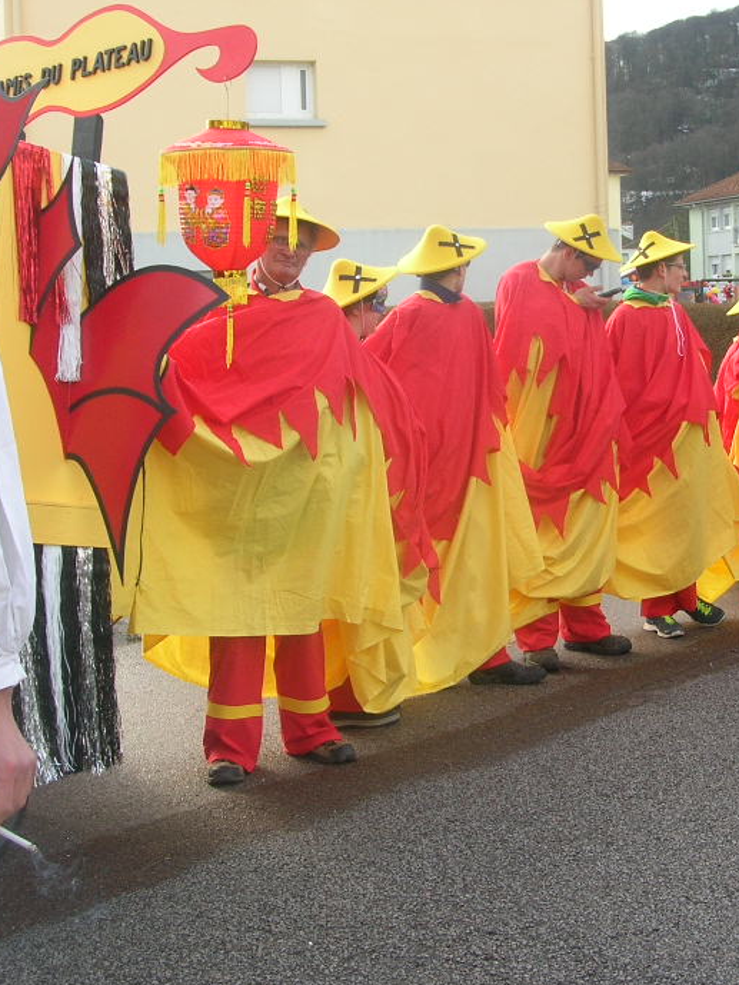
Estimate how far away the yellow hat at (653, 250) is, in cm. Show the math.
Edge pixels: (622, 269), (691, 245)
Physical span ≈ 32.4 cm
Apparent span = sqrt((691 - 622)^2 + (269 - 245)^2) = 73 px
Focal length ≈ 1480 px
Distance from the camera = focal length * physical span / apparent span = 1480 * 32.4 / 73 = 656.9 cm
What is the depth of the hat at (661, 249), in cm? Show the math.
Edge pixels: (622, 270), (692, 245)
Physical span ≈ 32.6 cm
Apparent span = sqrt((692 - 622)^2 + (270 - 245)^2) = 74 px
Distance from the camera = focal length * physical span / apparent span = 1480 * 32.6 / 74 = 652.0 cm
